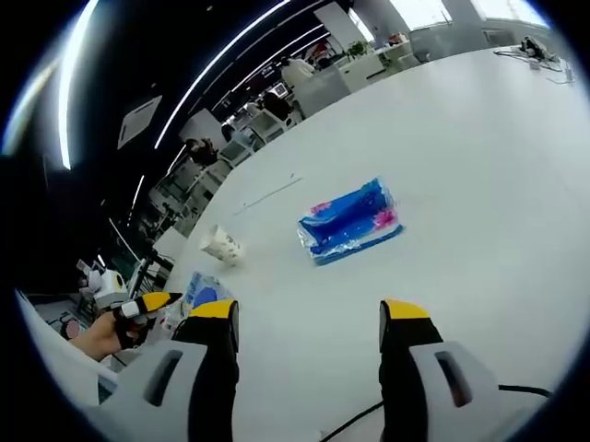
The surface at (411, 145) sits 30 centimeters from the camera.
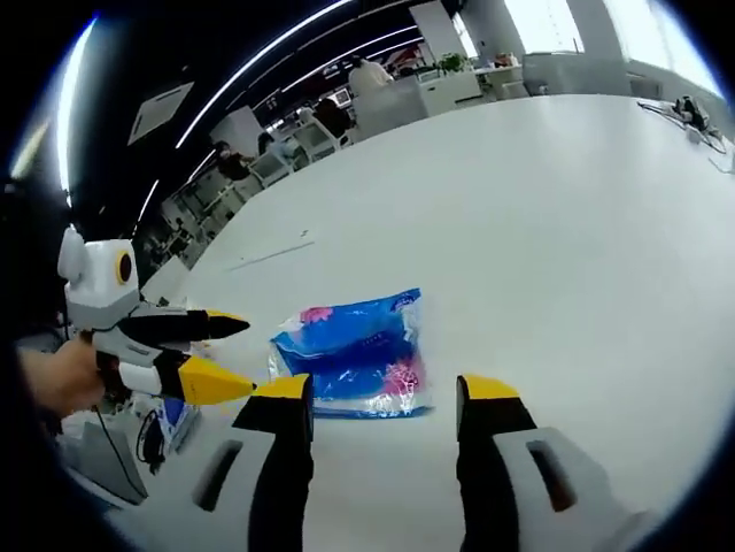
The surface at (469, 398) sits 8 centimeters from the camera.
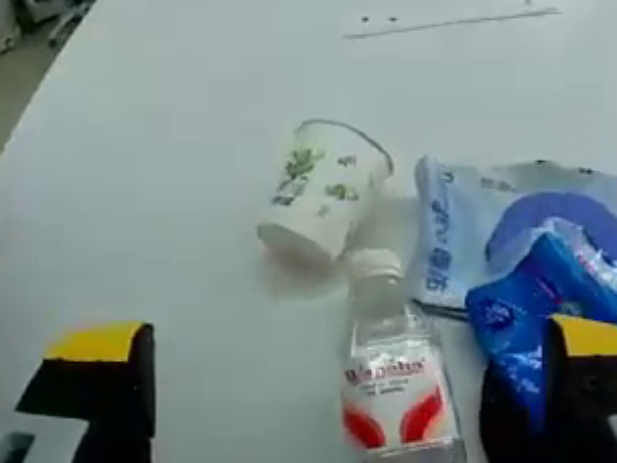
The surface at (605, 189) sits 27 centimeters from the camera.
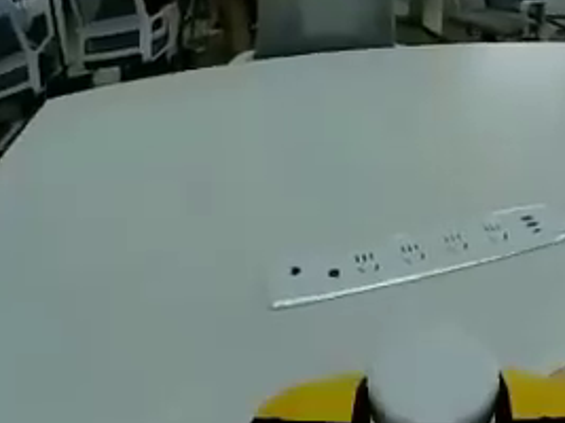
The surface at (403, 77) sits 72 centimeters from the camera.
